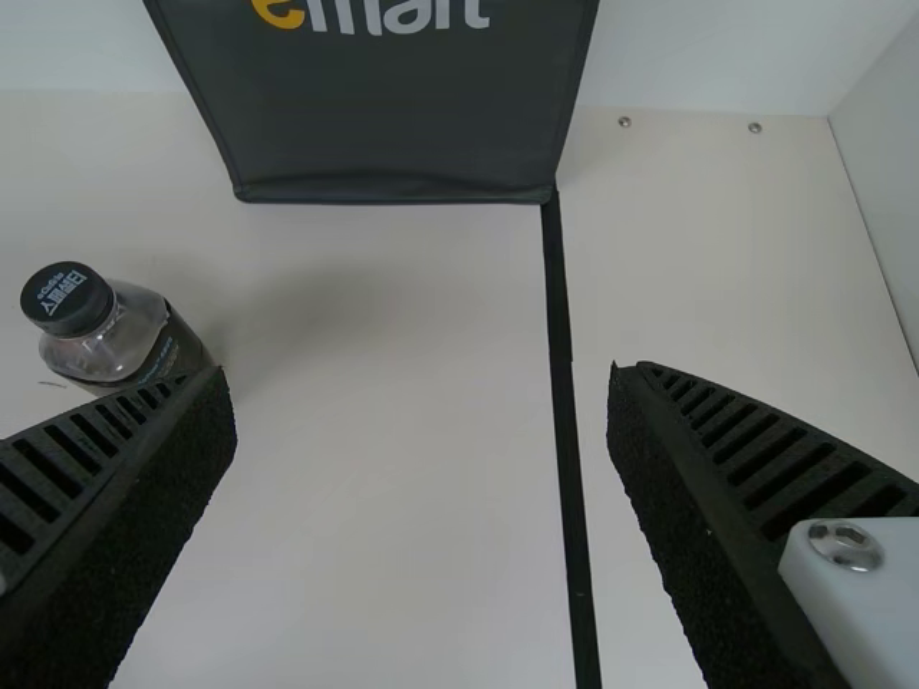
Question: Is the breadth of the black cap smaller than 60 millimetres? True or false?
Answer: true

